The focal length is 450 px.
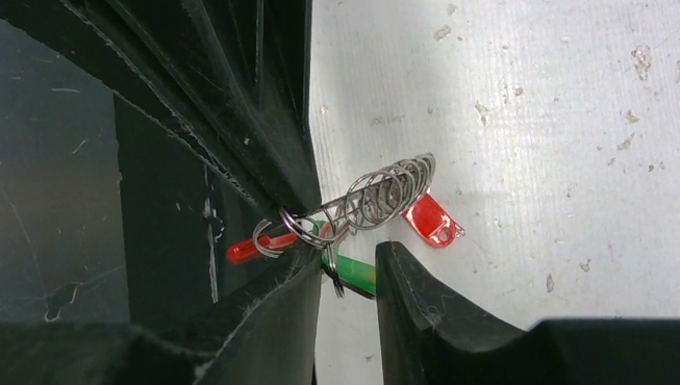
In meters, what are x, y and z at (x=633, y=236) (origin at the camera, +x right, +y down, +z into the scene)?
(0.178, 0.027, 0.266)

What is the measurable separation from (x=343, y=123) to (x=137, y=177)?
0.524 feet

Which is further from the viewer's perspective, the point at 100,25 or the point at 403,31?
the point at 403,31

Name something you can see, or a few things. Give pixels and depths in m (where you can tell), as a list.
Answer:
- keyring (386, 191)
- bench (595, 100): 0.273 m
- green key (357, 276)

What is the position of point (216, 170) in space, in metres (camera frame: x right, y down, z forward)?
(-0.033, -0.006, 0.124)

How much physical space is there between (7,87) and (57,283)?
0.163 metres

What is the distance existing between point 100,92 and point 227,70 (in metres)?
0.294

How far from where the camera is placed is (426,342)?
6.6cm

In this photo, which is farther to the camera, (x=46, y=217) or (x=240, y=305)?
(x=46, y=217)

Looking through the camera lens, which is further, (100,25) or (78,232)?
(78,232)

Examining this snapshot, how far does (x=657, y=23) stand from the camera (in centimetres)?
26.6

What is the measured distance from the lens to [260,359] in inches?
2.60

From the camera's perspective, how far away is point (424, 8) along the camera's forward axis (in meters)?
0.298

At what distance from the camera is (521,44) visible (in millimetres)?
284

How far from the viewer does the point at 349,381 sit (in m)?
0.301

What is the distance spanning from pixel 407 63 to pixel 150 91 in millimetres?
219

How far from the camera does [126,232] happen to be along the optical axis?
341 millimetres

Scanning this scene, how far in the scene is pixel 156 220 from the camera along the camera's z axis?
1.101ft
